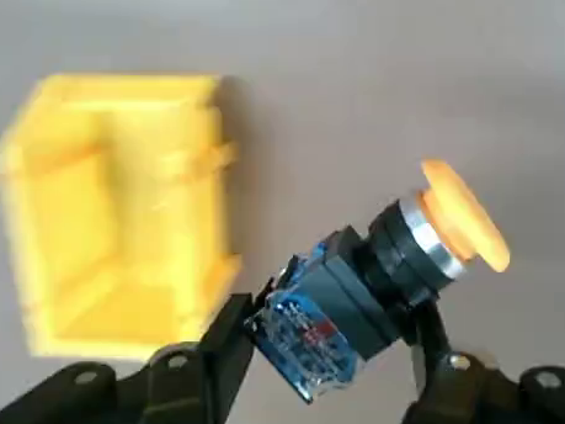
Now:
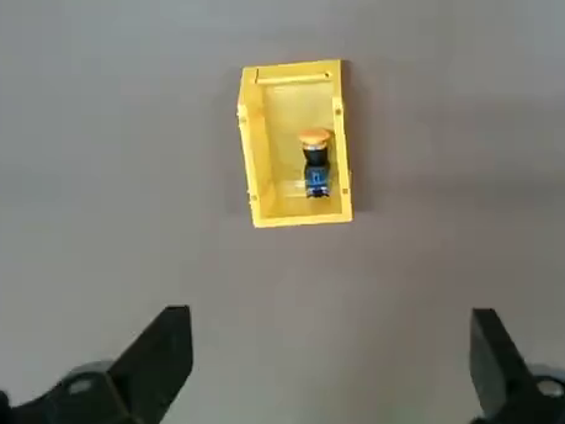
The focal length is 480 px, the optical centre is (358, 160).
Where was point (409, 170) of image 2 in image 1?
hidden
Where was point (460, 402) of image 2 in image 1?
out of view
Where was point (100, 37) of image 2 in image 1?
out of view
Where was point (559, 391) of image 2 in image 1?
on the gripper
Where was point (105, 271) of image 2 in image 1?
out of view
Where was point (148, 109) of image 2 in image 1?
out of view
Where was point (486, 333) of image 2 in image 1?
on the gripper
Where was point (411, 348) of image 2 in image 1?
out of view
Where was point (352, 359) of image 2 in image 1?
out of view
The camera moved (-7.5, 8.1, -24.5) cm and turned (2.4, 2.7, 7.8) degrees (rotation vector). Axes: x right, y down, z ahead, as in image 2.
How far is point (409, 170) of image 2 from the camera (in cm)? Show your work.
Match in image 1: hidden, so can't triangulate
Depth by eye ≈ 60.8 cm
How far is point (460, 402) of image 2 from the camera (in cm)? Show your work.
Match in image 1: out of view, so can't triangulate
Depth by eye ≈ 68.4 cm
